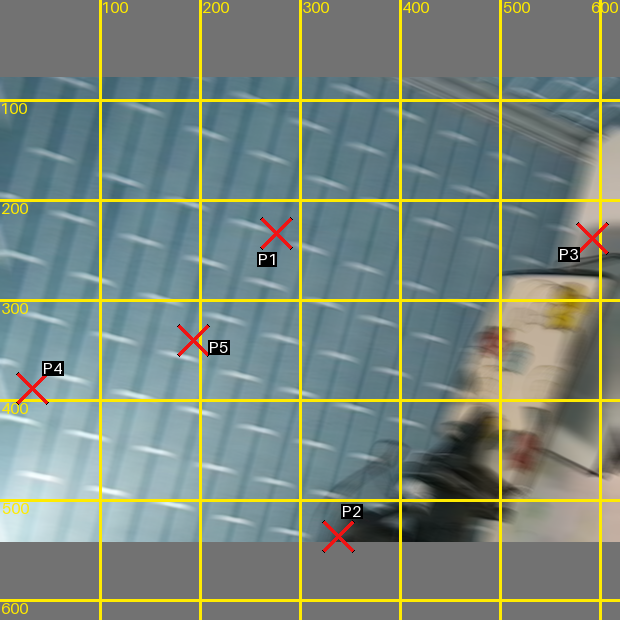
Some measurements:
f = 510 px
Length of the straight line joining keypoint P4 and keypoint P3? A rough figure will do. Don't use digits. Thirty inches.
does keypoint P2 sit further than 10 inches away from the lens Yes.
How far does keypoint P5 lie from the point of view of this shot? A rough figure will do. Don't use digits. Thirty inches.
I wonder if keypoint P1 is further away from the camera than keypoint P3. Yes.
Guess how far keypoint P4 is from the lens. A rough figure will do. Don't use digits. Thirty inches.
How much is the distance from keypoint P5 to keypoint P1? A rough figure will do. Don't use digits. Seven inches.
